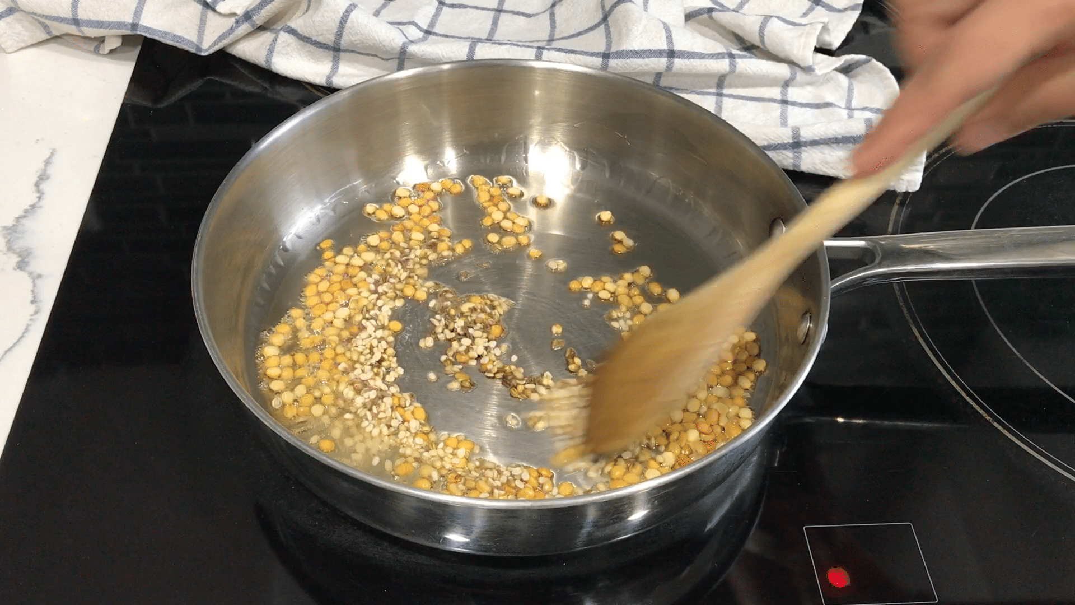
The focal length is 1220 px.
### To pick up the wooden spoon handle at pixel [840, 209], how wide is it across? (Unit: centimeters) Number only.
1.5

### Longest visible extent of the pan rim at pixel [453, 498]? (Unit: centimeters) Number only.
25.5

